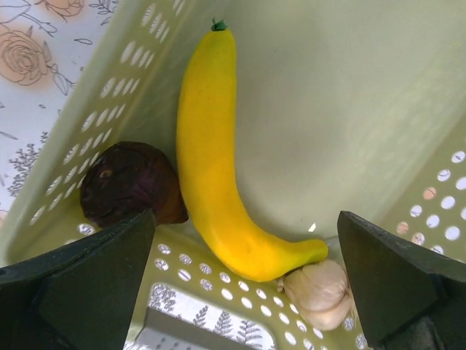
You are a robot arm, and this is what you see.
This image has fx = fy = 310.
In the wrist camera's frame, what's the left/right, up/down and forward/back translation from the yellow banana near (212,146) to the white garlic bulb near (318,288)? Round it.
Answer: right by 0.06 m, down by 0.09 m, forward by 0.04 m
Starting at the green basket near (347,109) in the picture, would you move down or up to reach the white garlic bulb near (318,288)?
Answer: down
Relative to the yellow banana near (212,146), is the green basket near (347,109) on the left or the right in the image?
Answer: right
